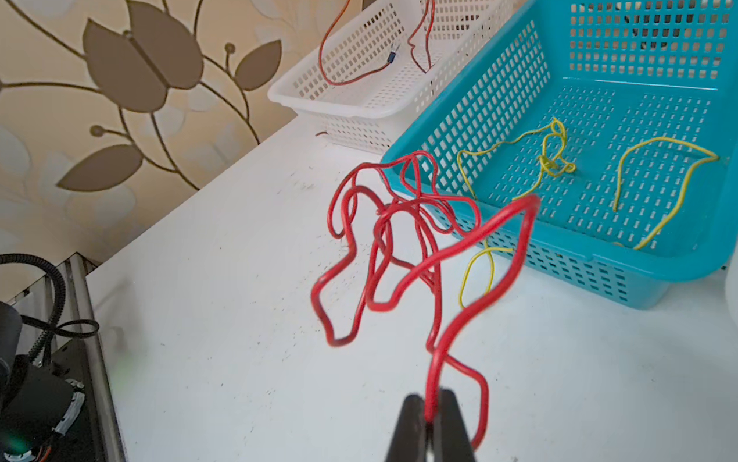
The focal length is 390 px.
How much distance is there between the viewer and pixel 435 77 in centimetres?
42.6

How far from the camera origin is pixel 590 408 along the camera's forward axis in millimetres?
259

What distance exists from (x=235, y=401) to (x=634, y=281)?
1.147 ft

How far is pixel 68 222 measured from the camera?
2.241ft

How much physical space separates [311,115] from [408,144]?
21.5cm

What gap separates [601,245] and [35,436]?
1.678ft

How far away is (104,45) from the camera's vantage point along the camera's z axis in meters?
0.613

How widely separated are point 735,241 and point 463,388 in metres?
0.202

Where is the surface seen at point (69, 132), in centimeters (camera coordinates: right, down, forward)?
(-42.9, -13.9, 63.6)

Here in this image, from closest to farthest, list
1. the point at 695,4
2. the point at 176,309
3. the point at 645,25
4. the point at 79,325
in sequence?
the point at 695,4 < the point at 645,25 < the point at 176,309 < the point at 79,325

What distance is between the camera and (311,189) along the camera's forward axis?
564mm

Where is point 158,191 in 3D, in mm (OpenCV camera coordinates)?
(-354, -70, 736)

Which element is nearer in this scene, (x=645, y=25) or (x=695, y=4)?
(x=695, y=4)

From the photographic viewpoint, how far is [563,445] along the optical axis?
10.03 inches

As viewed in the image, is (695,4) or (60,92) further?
(60,92)

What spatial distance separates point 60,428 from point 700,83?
2.391 feet

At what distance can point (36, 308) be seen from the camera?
63.8 centimetres

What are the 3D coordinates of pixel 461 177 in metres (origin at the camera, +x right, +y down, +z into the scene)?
(0.098, -0.052, 0.389)

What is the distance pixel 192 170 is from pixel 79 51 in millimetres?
221

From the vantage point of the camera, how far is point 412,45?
2.303ft

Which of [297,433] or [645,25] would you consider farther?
[645,25]

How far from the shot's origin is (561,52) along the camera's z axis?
0.463 meters

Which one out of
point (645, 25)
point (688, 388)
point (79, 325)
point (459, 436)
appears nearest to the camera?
point (459, 436)
